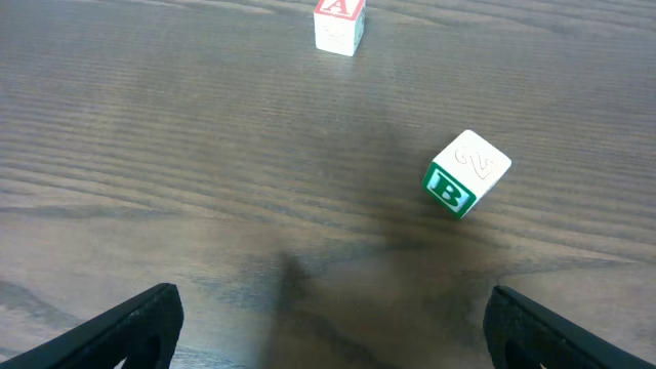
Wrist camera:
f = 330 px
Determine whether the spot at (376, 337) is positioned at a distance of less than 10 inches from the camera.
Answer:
Yes
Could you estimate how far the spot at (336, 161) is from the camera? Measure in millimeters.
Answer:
209 millimeters
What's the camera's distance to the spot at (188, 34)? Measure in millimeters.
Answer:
263 millimeters
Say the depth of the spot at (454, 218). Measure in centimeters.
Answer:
19.1 centimeters
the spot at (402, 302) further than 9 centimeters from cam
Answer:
Yes
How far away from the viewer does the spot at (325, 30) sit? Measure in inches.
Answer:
9.3 inches
